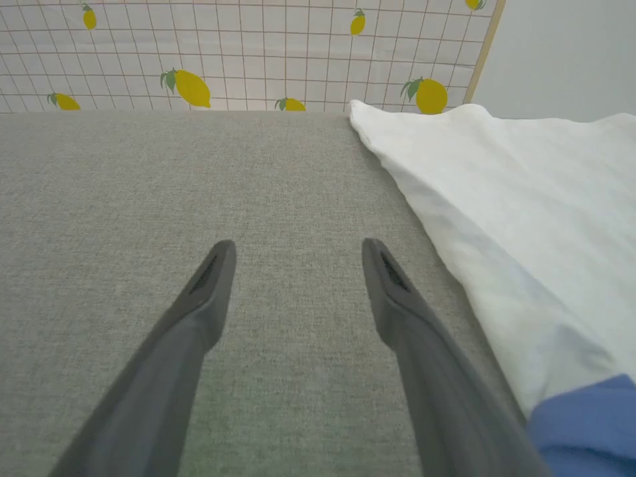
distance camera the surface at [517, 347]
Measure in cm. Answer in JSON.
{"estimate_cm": 13.0}
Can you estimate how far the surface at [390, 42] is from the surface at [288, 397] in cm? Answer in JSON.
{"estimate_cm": 79.2}
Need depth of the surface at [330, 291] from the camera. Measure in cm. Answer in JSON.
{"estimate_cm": 15.5}
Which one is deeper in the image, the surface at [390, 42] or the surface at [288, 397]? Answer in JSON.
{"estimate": "surface at [390, 42]"}
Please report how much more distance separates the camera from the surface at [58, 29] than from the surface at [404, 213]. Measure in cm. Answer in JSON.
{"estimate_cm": 44.2}
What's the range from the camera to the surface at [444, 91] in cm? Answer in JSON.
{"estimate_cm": 80.0}
